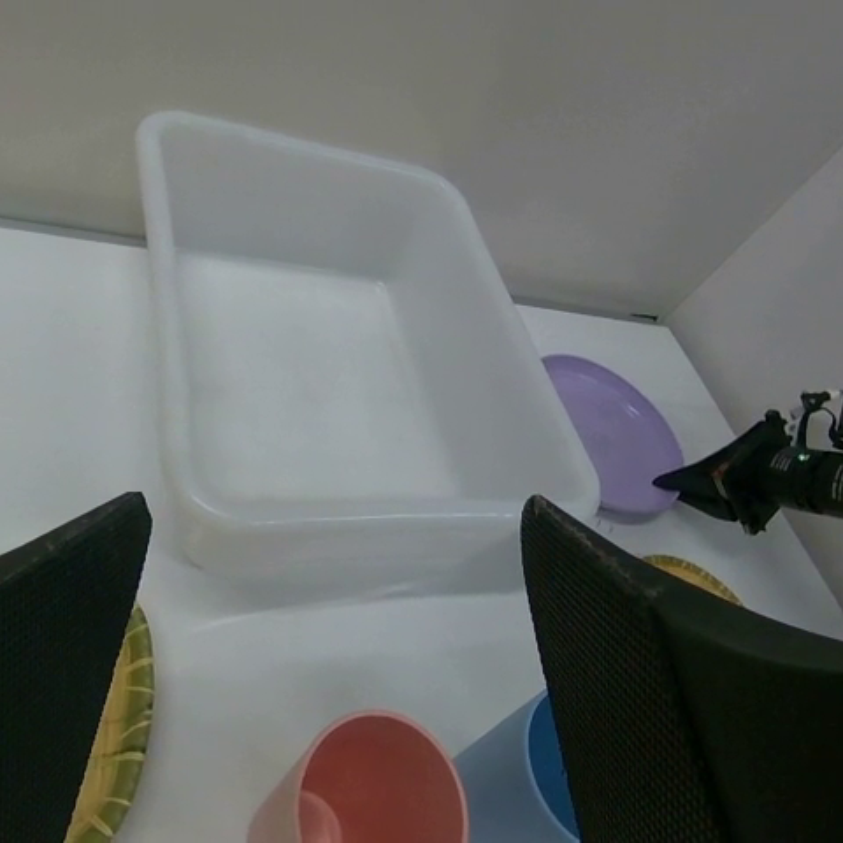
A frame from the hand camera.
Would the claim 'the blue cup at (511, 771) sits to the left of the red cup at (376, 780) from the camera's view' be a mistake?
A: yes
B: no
A
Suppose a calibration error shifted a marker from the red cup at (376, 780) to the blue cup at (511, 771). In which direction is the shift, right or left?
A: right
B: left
A
